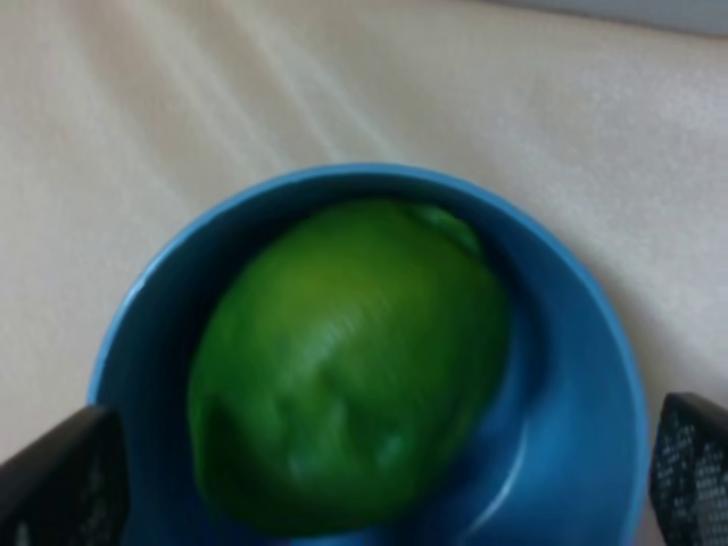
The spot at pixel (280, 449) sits fourteen centimetres from the camera.
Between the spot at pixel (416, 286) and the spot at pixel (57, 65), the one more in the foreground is the spot at pixel (416, 286).
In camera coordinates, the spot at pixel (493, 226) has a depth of sixteen centimetres.
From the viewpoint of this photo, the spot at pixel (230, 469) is fifteen centimetres away.
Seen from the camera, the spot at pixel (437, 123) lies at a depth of twenty centimetres.
